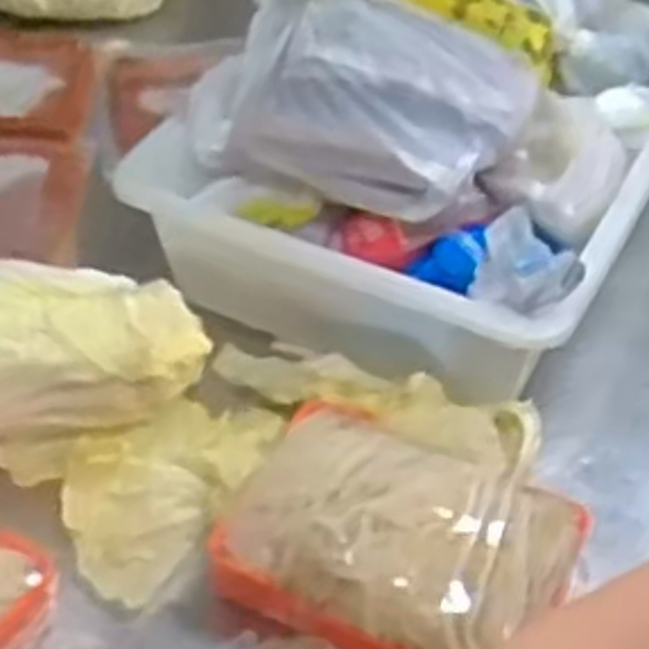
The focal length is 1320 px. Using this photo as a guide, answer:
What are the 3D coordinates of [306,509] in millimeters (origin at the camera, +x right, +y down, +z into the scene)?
(-9, 92, 655)

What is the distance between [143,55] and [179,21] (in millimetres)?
58

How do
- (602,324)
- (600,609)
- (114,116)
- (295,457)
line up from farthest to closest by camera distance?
(114,116)
(602,324)
(295,457)
(600,609)

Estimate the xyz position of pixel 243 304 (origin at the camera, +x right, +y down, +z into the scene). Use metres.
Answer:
(-0.050, -0.013, 0.802)

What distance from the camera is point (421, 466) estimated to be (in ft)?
2.209

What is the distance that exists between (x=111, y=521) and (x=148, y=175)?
22.3 cm

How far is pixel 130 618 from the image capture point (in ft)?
2.199

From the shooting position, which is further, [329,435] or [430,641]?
[329,435]

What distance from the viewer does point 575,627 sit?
43.9 centimetres

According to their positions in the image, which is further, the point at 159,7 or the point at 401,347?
the point at 159,7

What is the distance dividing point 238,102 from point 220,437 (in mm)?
209

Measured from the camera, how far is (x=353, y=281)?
716 millimetres

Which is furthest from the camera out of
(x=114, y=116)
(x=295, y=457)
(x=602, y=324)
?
(x=114, y=116)

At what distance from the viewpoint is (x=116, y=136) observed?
1.009m

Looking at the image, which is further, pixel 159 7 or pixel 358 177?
pixel 159 7

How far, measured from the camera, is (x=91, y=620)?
2.195 feet

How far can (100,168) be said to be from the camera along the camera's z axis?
3.188 ft

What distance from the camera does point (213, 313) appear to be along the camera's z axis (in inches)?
32.59

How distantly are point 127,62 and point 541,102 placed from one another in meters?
0.409

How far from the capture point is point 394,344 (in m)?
0.753

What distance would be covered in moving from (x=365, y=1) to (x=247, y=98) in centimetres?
9.2

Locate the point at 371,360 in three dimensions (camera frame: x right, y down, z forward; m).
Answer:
(0.028, 0.021, 0.776)

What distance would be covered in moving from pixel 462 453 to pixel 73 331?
214mm
